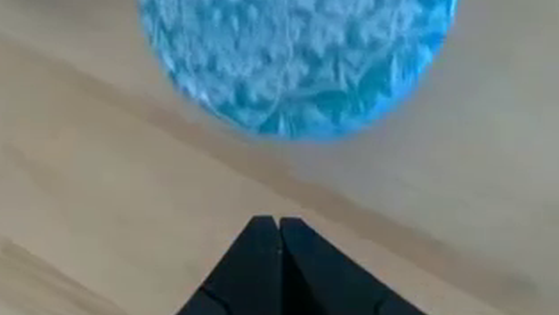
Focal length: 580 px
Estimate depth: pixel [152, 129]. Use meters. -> Around 0.304 meters.
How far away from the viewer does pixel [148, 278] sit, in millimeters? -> Around 303 millimeters.
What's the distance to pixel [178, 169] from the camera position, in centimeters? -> Around 30.2 centimeters.
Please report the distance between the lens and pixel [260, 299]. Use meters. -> Around 0.072 meters.
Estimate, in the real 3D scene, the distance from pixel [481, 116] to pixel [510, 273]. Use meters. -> Around 0.075 meters.
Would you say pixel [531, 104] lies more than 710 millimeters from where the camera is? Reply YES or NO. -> NO.
